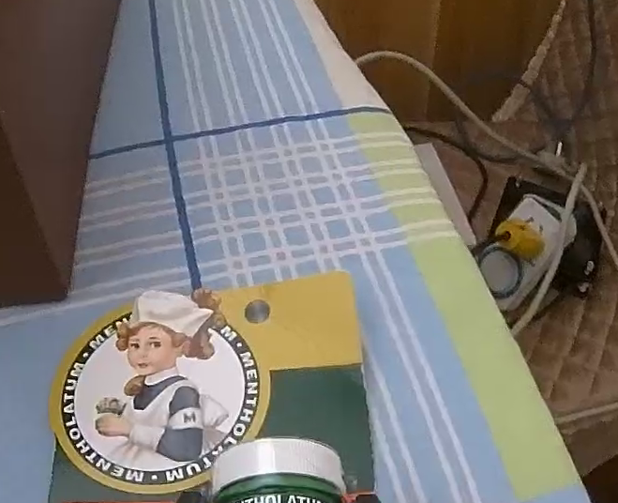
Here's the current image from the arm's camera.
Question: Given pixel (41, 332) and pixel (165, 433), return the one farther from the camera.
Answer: pixel (41, 332)

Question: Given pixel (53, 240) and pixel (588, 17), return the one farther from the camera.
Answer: pixel (588, 17)

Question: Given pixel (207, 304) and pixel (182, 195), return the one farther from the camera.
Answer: pixel (182, 195)

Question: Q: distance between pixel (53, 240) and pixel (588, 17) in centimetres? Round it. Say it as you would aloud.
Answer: sixty-eight centimetres

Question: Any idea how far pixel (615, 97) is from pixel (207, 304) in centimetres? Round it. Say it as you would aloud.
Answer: sixty-five centimetres

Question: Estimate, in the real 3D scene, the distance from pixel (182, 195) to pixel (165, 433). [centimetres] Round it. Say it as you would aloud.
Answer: eleven centimetres

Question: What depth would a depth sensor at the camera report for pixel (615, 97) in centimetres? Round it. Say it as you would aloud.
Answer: seventy-one centimetres

